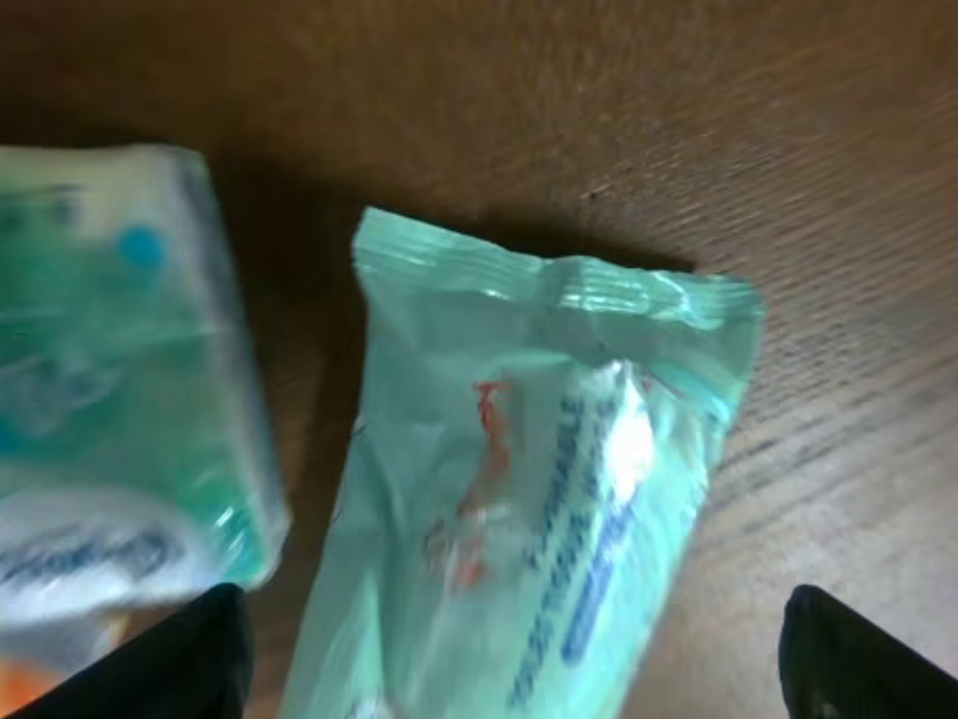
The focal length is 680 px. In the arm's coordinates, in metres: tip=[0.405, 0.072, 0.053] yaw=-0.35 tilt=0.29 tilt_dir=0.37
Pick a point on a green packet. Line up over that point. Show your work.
Green packet: pixel (556, 380)
Spot straight below the gripper: (494, 598)
Offset right in the picture ≈ 0.011 m
Offset up in the picture ≈ 0.031 m
Picture right, in the arm's axes = (cos(yaw), sin(yaw)) = (cos(-0.35), sin(-0.35)) = (0.939, -0.343)
Picture up, in the arm's axes = (-sin(yaw), cos(yaw)) = (0.343, 0.939)
Move = offset right × picture right + offset up × picture up = 0.011 × (0.939, -0.343) + 0.031 × (0.343, 0.939) = (0.021, 0.025) m
Target = tip + move = (0.405, 0.072) + (0.021, 0.025) = (0.426, 0.097) m
Distance to move = √(0.021² + 0.025²) = 0.033 m
Lined up before the move (within 0.02 m)? 0.033 ≥ 0.02, so no
